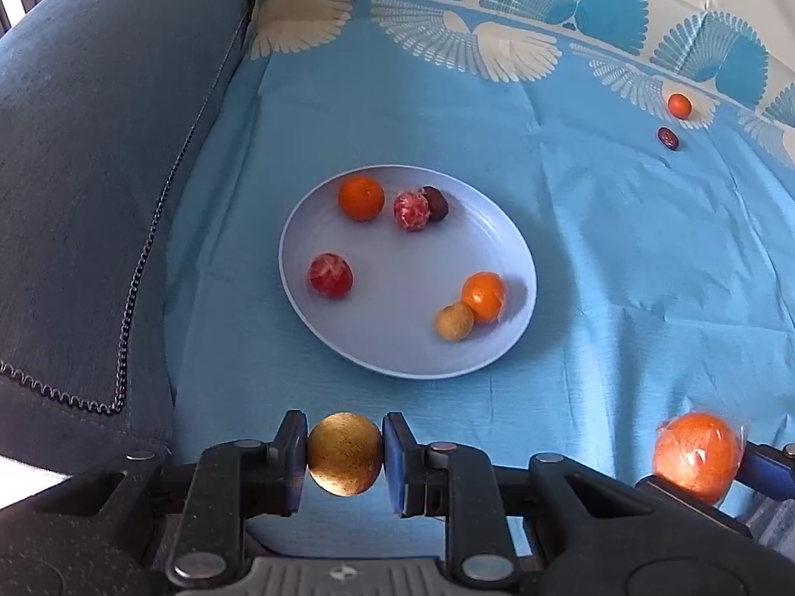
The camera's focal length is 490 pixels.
estimated width of the pale plate at 295,233 - 19.9 centimetres
farther from viewpoint the dark date at 669,137 vs the round golden fruit at 345,455 - the dark date
closer to viewer the blue armrest at 85,142 vs the pale plate at 295,233 - the blue armrest
